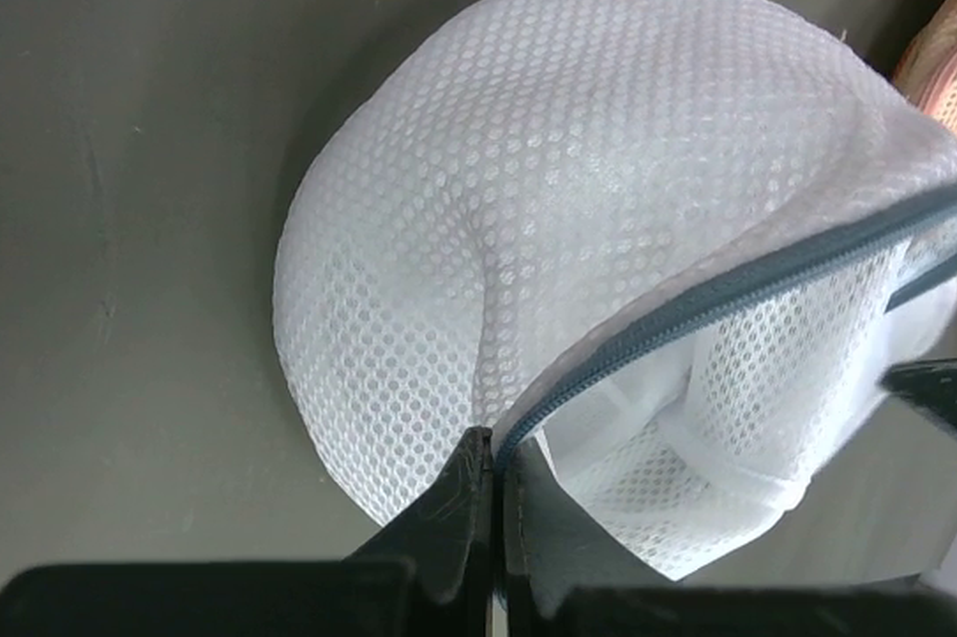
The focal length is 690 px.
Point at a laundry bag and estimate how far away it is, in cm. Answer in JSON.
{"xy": [632, 230], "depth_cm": 12.8}
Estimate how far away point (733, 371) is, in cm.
16.6
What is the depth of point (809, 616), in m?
0.032
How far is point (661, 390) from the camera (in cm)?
17.4
